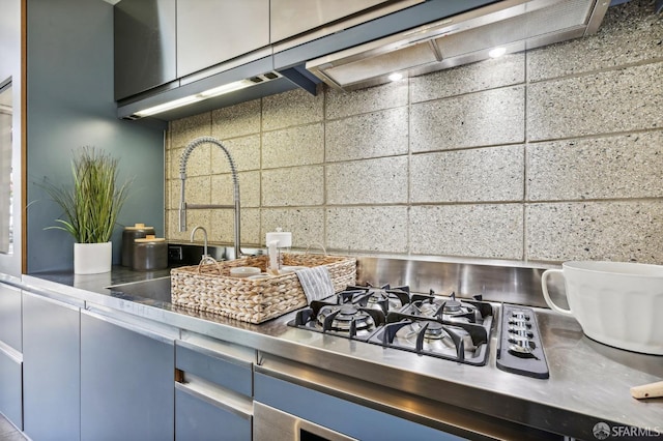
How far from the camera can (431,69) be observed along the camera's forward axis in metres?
1.22

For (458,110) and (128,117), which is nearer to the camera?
(458,110)

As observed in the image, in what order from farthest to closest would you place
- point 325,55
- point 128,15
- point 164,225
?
point 164,225 → point 128,15 → point 325,55

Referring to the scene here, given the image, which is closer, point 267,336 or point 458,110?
point 267,336

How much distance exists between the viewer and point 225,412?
82cm

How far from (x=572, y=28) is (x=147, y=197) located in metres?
2.17

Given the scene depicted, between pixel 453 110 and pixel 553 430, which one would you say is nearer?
pixel 553 430

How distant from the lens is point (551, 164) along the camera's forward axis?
40.8 inches

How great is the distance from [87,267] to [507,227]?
5.93 feet

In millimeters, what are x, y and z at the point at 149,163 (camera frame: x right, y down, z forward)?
(-1133, -358, 2051)

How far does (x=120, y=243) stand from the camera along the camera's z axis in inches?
75.2

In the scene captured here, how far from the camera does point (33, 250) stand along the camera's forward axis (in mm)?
1569

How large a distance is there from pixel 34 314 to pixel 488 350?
1784mm

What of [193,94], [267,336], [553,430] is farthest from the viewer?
[193,94]

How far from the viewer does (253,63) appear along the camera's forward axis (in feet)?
4.20

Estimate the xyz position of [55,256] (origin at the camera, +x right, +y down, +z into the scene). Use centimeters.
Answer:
(-138, 18, 164)

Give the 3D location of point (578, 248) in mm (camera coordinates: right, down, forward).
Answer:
(750, 86, 999)

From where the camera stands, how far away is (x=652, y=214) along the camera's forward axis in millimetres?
907

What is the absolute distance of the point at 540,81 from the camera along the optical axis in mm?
1057

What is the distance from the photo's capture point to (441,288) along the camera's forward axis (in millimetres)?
1116

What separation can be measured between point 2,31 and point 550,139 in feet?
8.26

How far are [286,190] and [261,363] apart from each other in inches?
37.2

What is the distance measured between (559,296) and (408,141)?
2.35ft
